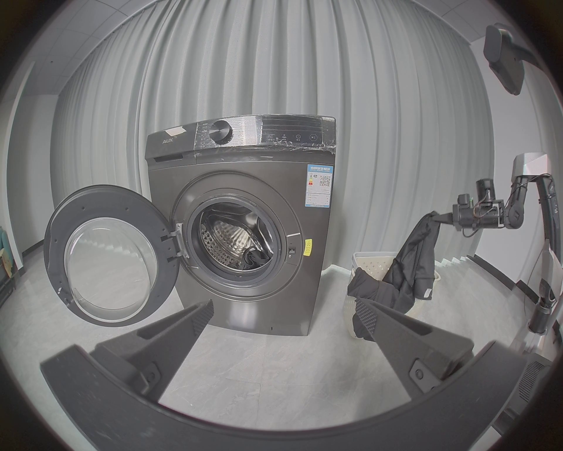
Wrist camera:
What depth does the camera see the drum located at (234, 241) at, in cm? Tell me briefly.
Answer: Along the camera's viewing axis, the drum located at (234, 241) is 58.5 cm out.
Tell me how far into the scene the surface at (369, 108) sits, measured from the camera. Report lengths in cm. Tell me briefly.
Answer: Seen from the camera, the surface at (369, 108) lies at a depth of 72.7 cm.
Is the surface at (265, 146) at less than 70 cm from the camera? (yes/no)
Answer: Yes.
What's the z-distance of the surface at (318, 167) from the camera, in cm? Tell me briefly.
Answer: Seen from the camera, the surface at (318, 167) lies at a depth of 37.1 cm.
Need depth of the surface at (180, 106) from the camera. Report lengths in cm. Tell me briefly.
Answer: The surface at (180, 106) lies at roughly 73.0 cm from the camera.
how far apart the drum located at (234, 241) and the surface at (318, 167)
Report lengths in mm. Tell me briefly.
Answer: The distance from the drum located at (234, 241) to the surface at (318, 167) is 412 mm.
